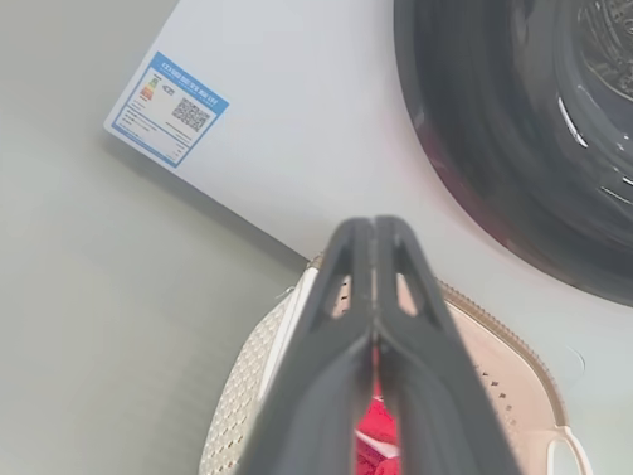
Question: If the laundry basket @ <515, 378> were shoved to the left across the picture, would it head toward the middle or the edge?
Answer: the middle

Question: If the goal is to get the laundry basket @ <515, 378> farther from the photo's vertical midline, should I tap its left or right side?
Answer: left

